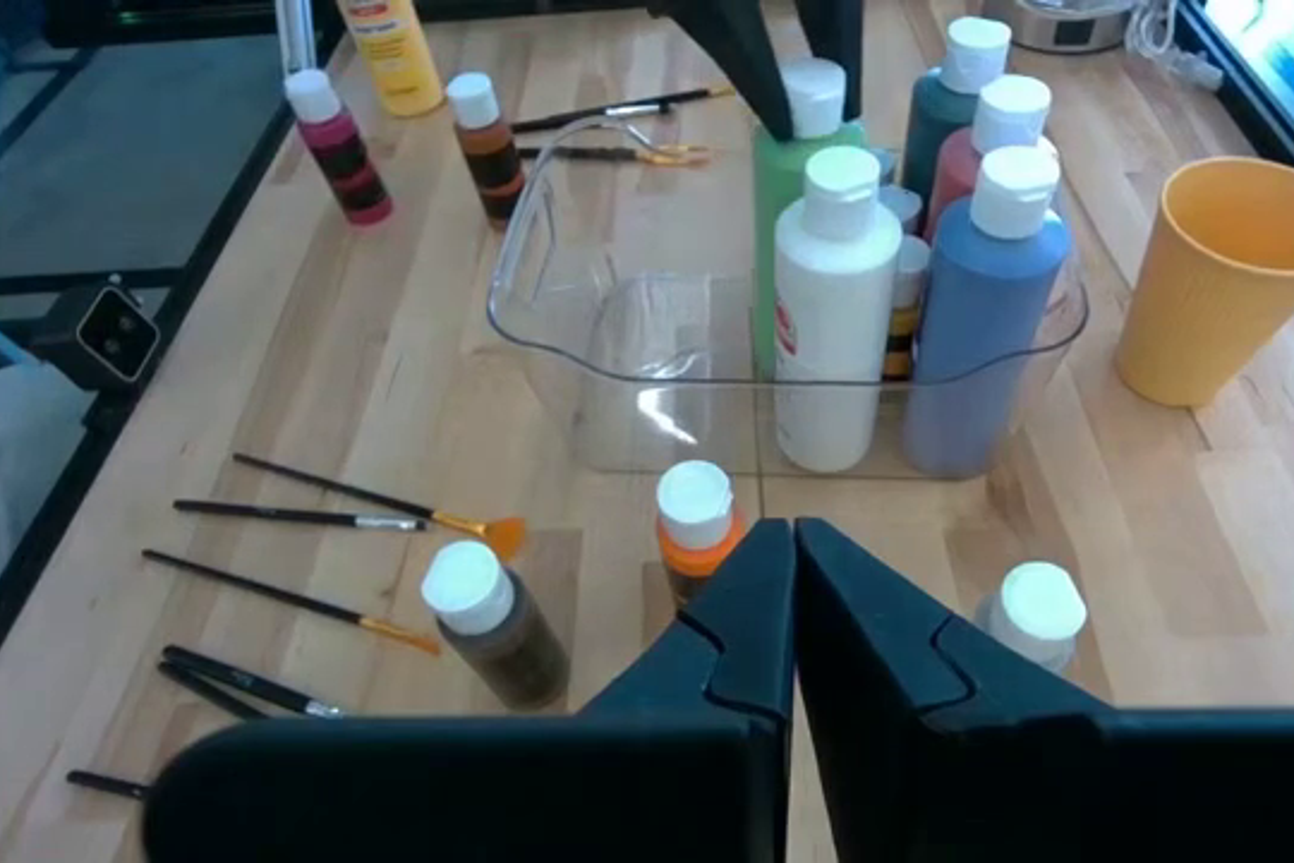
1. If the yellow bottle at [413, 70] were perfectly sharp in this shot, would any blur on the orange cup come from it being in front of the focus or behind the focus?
in front of the focus
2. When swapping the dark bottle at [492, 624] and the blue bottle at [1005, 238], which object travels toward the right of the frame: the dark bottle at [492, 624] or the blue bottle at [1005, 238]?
the dark bottle
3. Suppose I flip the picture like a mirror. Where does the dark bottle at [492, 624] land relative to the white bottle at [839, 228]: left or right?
right
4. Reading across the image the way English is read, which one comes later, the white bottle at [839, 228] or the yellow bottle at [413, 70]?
the white bottle
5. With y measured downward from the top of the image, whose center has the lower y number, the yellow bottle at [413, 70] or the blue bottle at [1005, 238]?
the yellow bottle
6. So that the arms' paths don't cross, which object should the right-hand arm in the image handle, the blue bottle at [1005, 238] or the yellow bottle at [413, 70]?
the blue bottle
